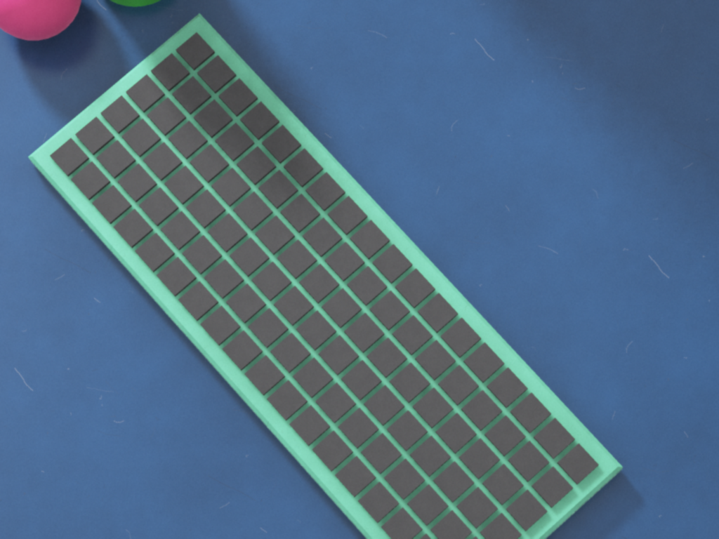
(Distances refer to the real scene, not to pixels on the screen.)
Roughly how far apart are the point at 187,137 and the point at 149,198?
1.63 inches

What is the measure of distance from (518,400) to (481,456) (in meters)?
0.04

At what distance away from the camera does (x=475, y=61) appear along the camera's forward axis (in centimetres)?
121.6

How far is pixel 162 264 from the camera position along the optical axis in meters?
1.18

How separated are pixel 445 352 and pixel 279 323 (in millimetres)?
94

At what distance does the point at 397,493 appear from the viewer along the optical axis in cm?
114.2

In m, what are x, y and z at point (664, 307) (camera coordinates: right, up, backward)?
(0.172, -0.022, -1.175)

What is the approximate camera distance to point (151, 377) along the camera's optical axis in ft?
3.87

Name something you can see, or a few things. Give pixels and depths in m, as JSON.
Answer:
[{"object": "keyboard", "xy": [319, 304], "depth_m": 1.170}]

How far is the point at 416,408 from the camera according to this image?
115.0cm

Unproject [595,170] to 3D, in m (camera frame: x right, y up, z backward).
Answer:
(0.135, 0.056, -1.196)

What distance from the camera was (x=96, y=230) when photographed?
3.894 feet

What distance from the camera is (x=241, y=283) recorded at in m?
1.18

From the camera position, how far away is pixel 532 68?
3.980 feet

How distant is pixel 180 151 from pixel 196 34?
71mm

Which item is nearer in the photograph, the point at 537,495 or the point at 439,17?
the point at 537,495
